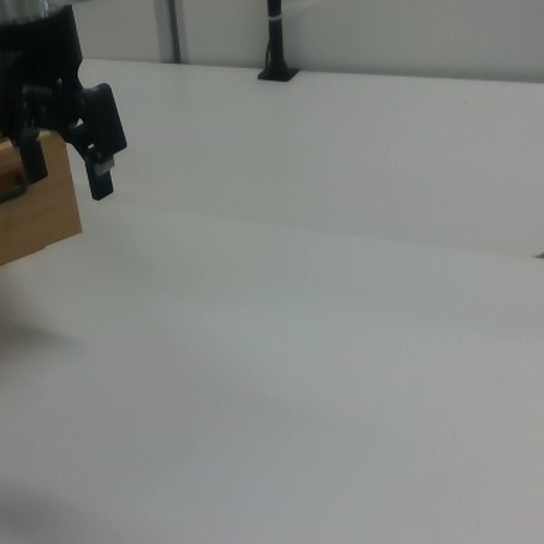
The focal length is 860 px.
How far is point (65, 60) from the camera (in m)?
0.71
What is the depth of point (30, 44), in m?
0.70
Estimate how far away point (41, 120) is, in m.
0.76
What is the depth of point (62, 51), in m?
0.71
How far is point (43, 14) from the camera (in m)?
0.70
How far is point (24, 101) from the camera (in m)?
0.75
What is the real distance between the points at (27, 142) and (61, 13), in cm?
13.7
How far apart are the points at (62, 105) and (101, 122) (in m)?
0.04
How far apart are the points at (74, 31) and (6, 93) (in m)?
0.10
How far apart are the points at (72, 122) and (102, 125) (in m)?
0.04
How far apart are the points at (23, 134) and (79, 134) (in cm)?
7.7
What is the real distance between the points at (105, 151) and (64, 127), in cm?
4.4
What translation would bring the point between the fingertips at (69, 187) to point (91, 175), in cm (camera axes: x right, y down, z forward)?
2.3, -0.6, -4.9
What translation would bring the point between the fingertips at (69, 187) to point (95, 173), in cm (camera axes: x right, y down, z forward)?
2.7, -0.9, -4.9
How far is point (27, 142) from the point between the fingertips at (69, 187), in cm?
6.0
